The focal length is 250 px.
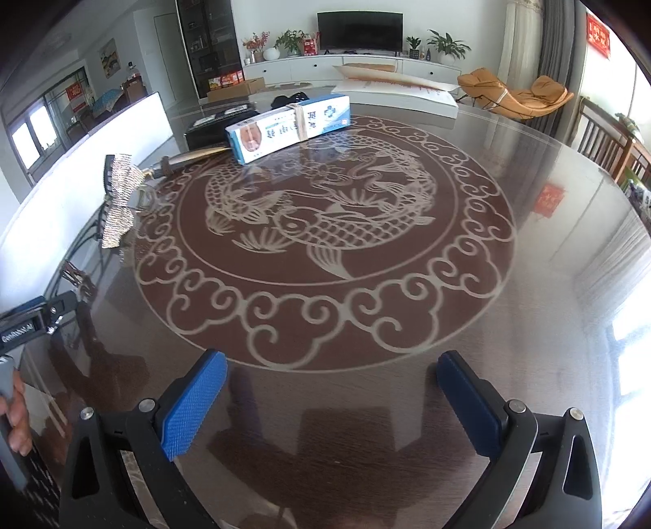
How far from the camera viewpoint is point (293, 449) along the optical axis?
0.095m

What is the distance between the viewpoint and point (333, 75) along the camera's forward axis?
6.640 ft

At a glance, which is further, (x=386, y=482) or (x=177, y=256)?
(x=177, y=256)

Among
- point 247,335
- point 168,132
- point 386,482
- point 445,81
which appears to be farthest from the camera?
point 445,81

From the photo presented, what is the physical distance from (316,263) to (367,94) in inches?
13.23

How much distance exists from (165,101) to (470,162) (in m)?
4.989

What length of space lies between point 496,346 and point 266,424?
0.420 feet

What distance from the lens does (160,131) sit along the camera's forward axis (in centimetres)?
31.6

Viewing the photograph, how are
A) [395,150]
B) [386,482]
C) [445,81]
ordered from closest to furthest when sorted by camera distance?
[386,482], [395,150], [445,81]

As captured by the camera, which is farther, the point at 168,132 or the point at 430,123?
the point at 168,132

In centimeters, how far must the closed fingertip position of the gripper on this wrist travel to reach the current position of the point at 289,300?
3.6

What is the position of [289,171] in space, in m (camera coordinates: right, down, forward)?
(-0.037, -0.100, 0.215)

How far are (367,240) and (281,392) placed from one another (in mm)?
106

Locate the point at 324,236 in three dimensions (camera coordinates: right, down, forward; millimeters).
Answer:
(-3, -29, 165)

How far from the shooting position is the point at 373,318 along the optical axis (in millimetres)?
130

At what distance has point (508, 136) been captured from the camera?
0.927 feet

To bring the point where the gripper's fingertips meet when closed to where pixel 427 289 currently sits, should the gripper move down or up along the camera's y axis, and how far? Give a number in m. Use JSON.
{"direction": "up", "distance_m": 0.031}

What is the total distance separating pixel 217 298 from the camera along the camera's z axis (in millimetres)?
143

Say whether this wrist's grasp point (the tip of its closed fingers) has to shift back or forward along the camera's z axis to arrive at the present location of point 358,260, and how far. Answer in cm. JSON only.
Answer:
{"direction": "forward", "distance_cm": 2.3}

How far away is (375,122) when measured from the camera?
280mm

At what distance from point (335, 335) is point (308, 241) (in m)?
0.067

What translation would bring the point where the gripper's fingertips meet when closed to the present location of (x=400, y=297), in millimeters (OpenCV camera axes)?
(39, -27, 7)

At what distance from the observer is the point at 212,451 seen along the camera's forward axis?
0.307ft

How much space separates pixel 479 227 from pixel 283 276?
0.483 ft

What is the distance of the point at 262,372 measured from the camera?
0.117 m

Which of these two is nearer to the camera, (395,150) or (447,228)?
(447,228)

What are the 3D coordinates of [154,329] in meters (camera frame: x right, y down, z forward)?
(-0.115, 0.033, 0.133)
